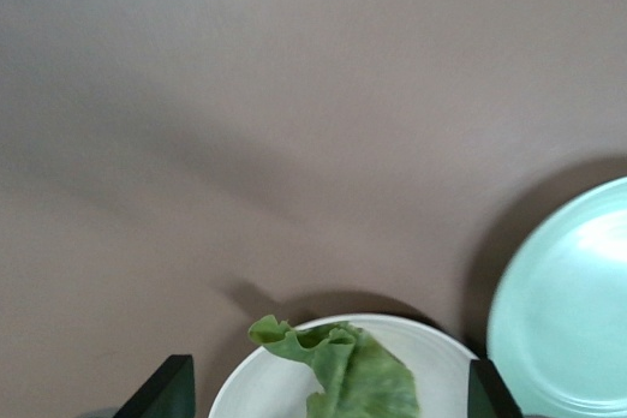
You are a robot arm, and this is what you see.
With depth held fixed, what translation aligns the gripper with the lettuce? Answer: Right by 12 millimeters, down by 91 millimeters.
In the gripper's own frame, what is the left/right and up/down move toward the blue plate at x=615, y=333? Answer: Right by 181 millimeters, down by 36 millimeters.
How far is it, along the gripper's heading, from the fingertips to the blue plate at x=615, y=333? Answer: ~145 millimeters.
